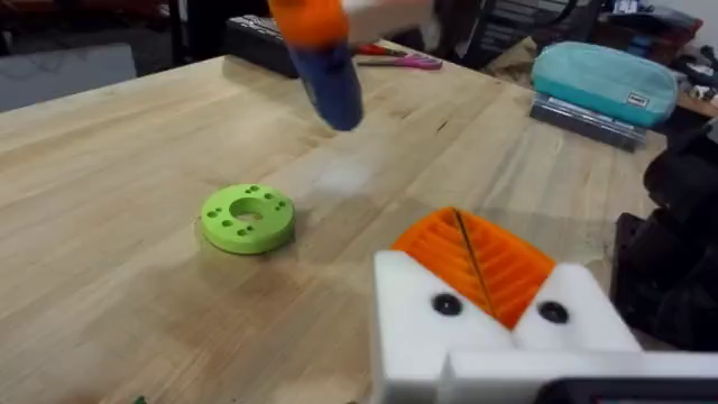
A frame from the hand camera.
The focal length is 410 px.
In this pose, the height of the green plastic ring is 0.021 m.
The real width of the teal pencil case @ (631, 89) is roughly 0.120 m.
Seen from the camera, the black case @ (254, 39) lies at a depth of 0.719 m.
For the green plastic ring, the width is 0.085 m.
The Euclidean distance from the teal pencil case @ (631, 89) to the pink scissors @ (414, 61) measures 0.412 m.
